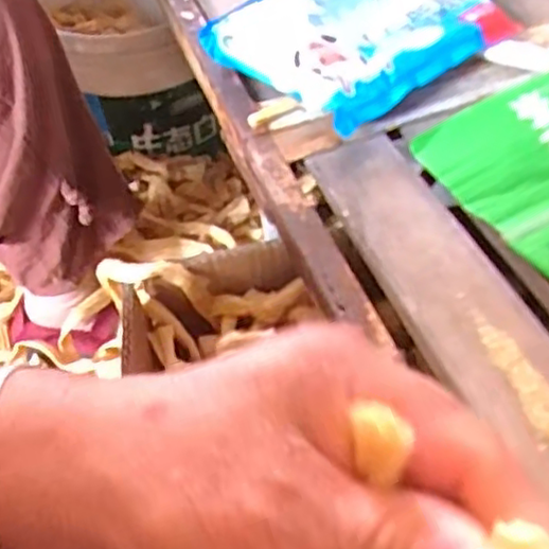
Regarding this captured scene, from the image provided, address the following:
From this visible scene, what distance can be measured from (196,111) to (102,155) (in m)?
0.25

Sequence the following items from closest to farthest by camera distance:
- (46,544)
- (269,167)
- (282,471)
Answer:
(282,471)
(46,544)
(269,167)

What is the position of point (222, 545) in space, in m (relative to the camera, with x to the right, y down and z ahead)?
(-0.011, 0.058, 0.155)

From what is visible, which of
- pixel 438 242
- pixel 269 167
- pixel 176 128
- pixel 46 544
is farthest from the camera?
pixel 176 128

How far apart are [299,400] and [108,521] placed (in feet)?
0.17

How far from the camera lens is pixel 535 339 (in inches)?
13.95

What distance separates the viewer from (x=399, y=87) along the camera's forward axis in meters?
0.46

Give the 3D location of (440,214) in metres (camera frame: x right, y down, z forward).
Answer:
(0.098, -0.036, 0.414)

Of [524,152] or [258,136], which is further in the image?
[258,136]

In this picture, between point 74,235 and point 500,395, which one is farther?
point 74,235

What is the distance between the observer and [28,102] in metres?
0.52

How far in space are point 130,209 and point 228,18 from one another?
211mm

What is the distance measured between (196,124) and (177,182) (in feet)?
0.24

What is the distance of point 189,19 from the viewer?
1.851 ft

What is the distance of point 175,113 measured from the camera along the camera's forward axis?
0.80 metres

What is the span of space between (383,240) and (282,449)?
264 millimetres

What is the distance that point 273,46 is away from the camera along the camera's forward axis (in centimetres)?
47.7

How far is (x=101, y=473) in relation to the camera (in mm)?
169

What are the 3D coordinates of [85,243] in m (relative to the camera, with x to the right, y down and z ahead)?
(-0.179, -0.030, 0.678)

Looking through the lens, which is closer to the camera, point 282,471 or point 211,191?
point 282,471

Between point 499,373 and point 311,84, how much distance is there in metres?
0.23

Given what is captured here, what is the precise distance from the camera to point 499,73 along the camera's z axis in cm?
49.7

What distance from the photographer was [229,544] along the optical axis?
0.15 metres
